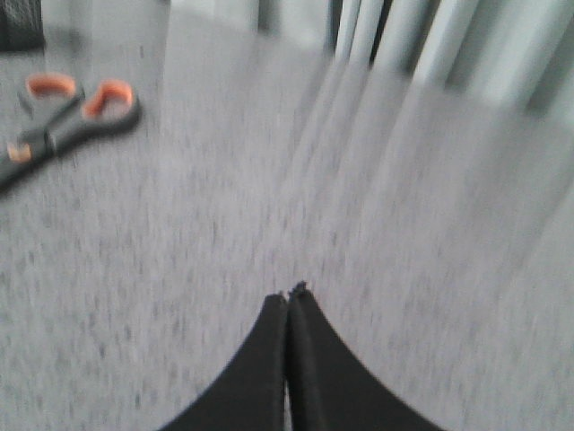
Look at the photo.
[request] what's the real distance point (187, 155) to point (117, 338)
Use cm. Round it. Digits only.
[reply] 16
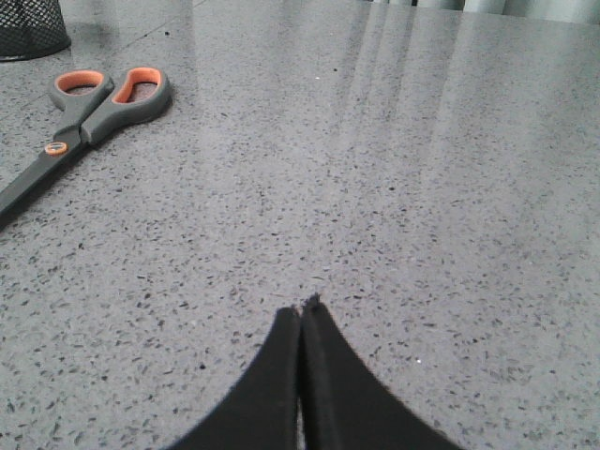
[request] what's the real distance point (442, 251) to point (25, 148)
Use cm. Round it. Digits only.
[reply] 23
